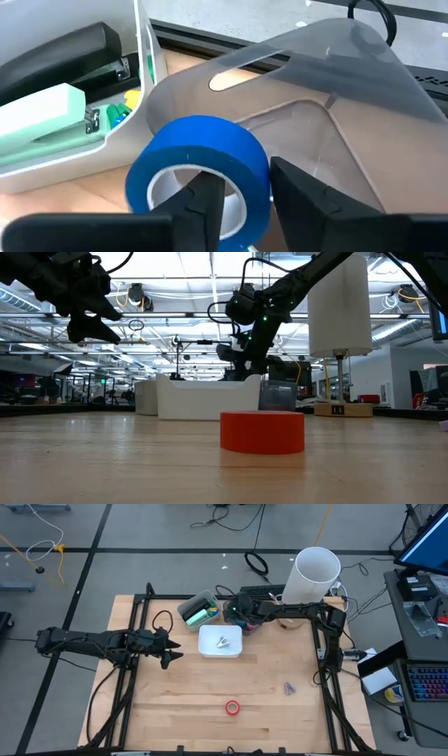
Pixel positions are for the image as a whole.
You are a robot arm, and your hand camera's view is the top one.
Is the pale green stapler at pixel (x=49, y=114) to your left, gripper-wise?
Yes
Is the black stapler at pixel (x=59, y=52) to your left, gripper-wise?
Yes
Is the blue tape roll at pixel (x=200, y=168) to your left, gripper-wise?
Yes
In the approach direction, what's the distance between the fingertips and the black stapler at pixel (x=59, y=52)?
99 mm
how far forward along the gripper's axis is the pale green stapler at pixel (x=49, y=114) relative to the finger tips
65 mm
